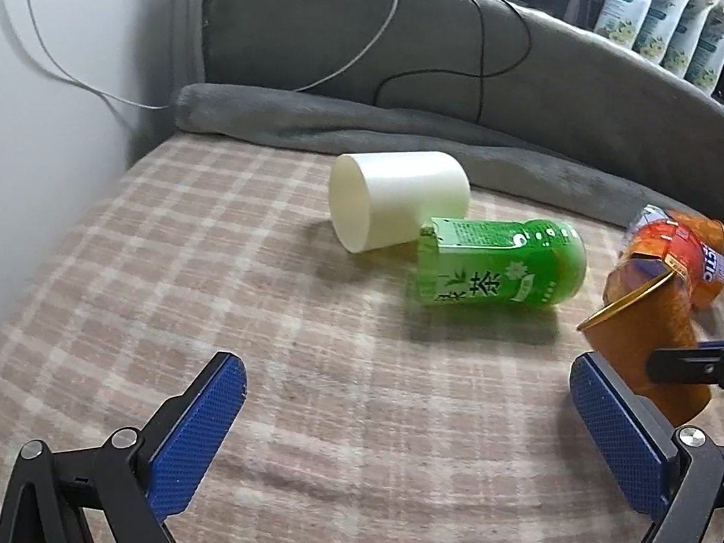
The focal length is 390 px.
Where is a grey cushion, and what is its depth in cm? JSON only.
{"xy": [584, 107], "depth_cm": 38.7}
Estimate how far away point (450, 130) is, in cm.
40.0
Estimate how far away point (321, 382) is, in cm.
20.1
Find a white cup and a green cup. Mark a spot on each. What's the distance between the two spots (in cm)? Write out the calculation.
White cup: pixel (397, 209), depth ≈ 25.9 cm
Green cup: pixel (498, 272), depth ≈ 24.2 cm
Gap across the image ≈ 7.6 cm
Depth gap = 25.9 − 24.2 = 1.7 cm
Straight-line distance = √(gap across the image² + depth gap²) = √(7.6² + 1.7²) = 7.8 cm
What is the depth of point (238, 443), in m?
0.160
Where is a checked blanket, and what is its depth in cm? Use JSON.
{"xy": [227, 303], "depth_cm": 22.3}
